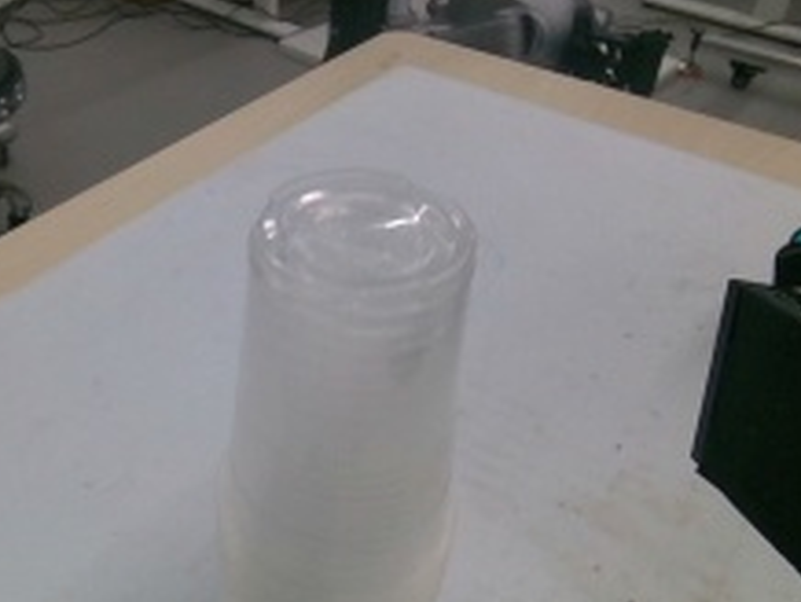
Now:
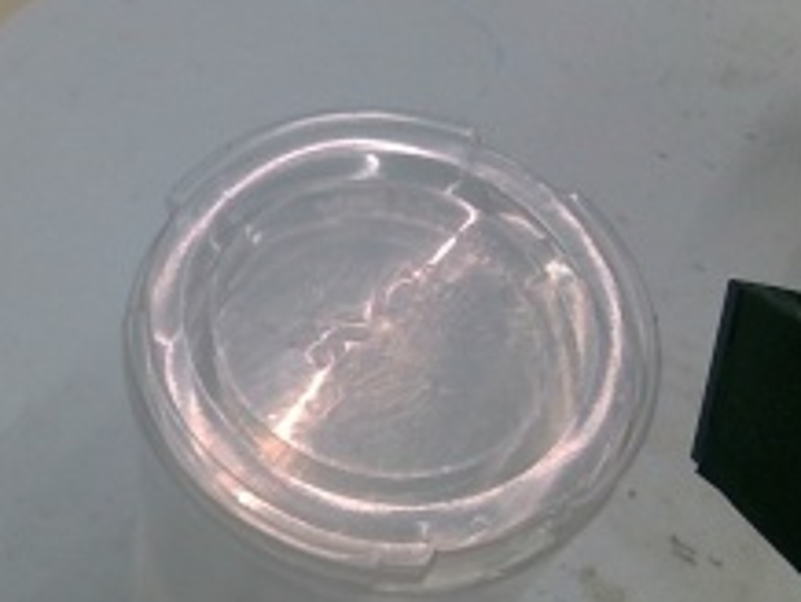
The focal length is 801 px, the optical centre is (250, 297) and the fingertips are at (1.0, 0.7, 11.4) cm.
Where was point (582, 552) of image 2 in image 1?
out of view
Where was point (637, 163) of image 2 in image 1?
[608, 340]
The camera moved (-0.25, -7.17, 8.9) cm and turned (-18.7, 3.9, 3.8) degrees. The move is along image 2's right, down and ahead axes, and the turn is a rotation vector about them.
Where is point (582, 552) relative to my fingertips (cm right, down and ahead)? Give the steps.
In image 1: out of view, so can't triangulate
Depth by eye ≈ 24.4 cm
Right of the camera = (x - centre x) × depth / focal length = (582 - 250) × 24.4 / 801 = 10.1 cm
Down from the camera = (y - centre y) × depth / focal length = (552 - 297) × 24.4 / 801 = 7.8 cm
From the fingertips = (right, down, depth) - fingertips = (10.1, 7.8, 24.4) - (1.0, 0.7, 11.4) = (9.1, 7.1, 13.0) cm
Is that point where the fingertips would close? no
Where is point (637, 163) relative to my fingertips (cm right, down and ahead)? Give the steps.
In image 1: (608, 340)
Lens distortion: small
Without the rotation = (608, 340) rotated by (18.7, -3.9, -3.8) degrees = (550, 53)
Shift in y = 53 - 163 = -110 px
Pixels from centre = 53 - 297 = -244 px
Depth = (focal length × move down - pixels from centre × move ahead) / shift = (801 × (-7.17) - (-244) × 8.9) / (-110) = (-5743.17 - (-2171.6)) / (-110) = -3571.57 / (-110) = 32.5 cm
Right of the camera = (x - centre x) × depth / focal length = (637 - 250) × 32.5 / 801 = 15.7 cm
Down from the camera = (y - centre y) × depth / focal length = (163 - 297) × 32.5 / 801 = -5.4 cm
From the fingertips = (right, down, depth) - fingertips = (15.7, -5.4, 32.5) - (1.0, 0.7, 11.4) = (14.7, -6.1, 21.1) cm
Is that point where the fingertips would close? no
